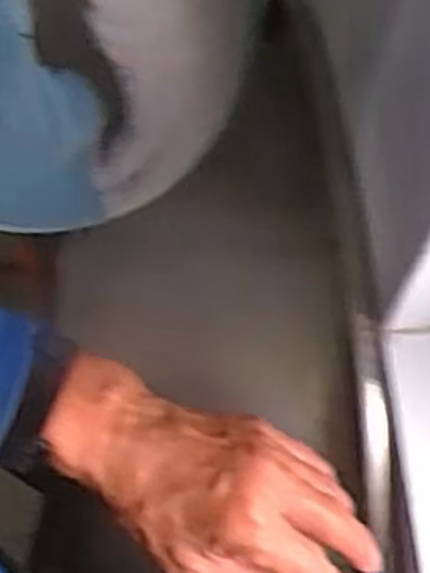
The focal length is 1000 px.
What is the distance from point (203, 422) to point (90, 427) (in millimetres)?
61

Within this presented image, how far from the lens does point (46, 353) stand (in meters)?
0.530

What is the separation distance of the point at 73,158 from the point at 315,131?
0.170 meters

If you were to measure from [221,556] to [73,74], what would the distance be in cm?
28.4

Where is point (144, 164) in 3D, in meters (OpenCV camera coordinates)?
(-0.046, -0.078, 0.640)

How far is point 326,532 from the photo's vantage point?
1.761ft

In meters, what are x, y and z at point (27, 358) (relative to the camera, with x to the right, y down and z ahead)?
(-0.097, 0.036, 0.526)

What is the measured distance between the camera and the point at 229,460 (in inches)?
20.52

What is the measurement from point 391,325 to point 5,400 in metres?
0.233

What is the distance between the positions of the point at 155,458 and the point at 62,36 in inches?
9.82

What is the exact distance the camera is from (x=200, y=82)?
23.01 inches

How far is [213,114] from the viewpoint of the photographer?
0.619m

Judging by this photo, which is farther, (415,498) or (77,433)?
(415,498)

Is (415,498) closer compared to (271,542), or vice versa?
(271,542)

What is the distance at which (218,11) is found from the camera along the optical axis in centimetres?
54.9

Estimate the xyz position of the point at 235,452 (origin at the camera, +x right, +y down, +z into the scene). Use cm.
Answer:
(1.0, 8.3, 52.7)

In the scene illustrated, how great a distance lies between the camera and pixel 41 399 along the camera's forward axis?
520mm

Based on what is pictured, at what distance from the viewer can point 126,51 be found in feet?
1.688

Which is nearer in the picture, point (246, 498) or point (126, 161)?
point (246, 498)

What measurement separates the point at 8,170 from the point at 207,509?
225mm

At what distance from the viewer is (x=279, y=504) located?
520 millimetres
